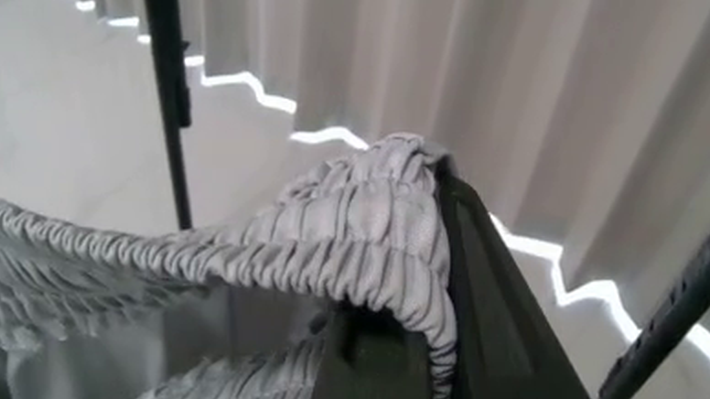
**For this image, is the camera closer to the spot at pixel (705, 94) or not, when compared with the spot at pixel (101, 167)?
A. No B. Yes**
B

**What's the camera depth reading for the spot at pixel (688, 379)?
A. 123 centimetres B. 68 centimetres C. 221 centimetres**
A

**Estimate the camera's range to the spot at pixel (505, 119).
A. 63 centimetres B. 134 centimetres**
B

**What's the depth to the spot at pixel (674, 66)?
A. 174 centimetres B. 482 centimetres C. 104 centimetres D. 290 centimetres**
C

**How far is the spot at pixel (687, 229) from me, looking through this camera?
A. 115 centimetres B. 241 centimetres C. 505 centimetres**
A

